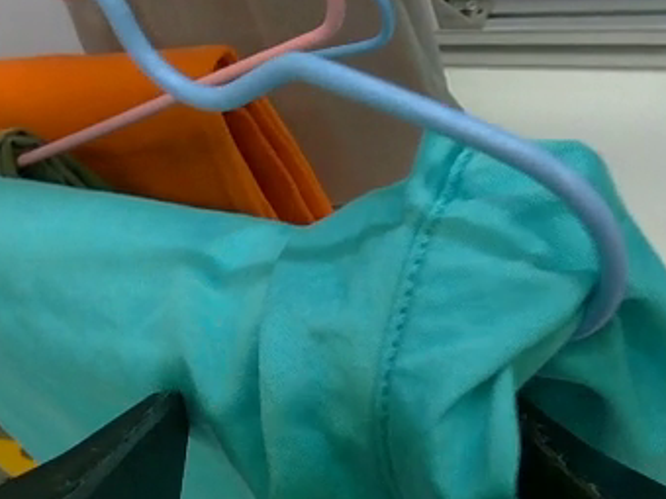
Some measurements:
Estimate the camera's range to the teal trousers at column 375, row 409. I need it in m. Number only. 0.107
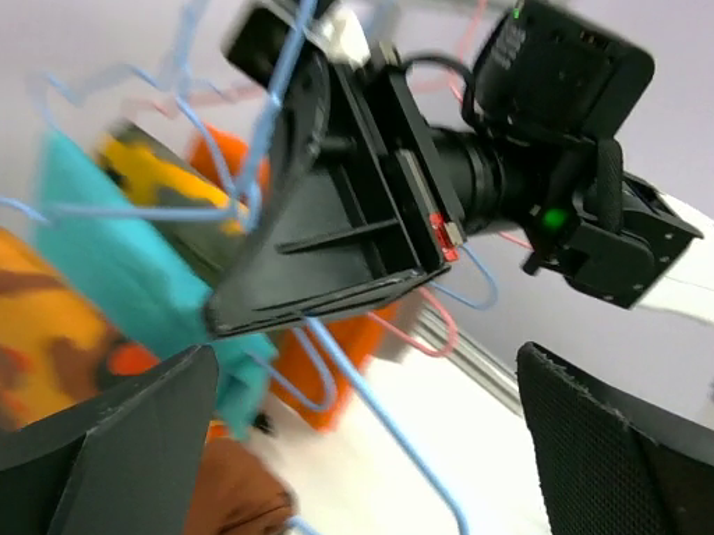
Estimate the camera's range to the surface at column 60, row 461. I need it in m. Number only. 0.077
